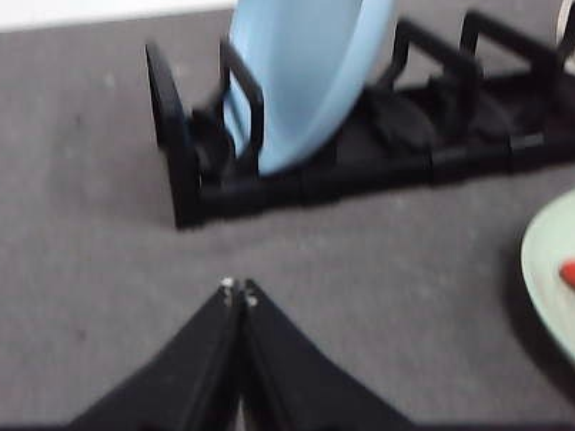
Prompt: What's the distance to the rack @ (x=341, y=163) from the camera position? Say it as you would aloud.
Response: Thirty-nine centimetres.

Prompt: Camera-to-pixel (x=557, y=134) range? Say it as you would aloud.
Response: Forty-two centimetres.

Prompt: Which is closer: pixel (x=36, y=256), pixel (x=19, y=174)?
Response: Pixel (x=36, y=256).

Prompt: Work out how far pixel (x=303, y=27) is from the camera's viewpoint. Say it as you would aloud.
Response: Forty-one centimetres.

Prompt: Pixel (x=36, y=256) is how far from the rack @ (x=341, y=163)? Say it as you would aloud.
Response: Eighteen centimetres.

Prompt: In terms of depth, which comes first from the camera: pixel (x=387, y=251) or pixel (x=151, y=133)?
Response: Pixel (x=387, y=251).

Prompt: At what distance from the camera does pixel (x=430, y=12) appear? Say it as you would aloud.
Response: Seventy-one centimetres.

